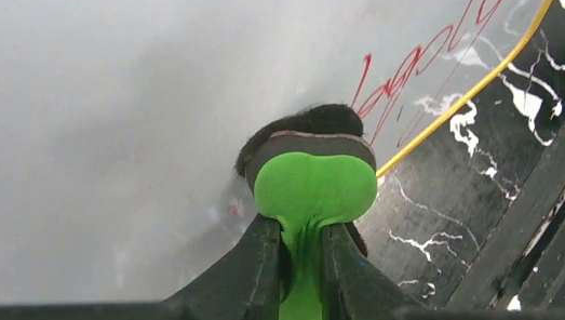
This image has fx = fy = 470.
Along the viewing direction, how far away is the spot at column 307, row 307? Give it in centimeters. 12.7 centimeters.
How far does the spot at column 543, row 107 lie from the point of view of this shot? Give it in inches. Estimated at 10.2 inches.
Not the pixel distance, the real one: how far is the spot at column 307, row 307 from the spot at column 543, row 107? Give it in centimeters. My estimate is 20.8 centimeters.
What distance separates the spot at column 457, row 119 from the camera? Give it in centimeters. Looks like 25.4 centimeters.
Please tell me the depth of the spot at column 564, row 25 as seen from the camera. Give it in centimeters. I'd say 26.5 centimeters.
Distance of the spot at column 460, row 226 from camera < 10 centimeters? Nope
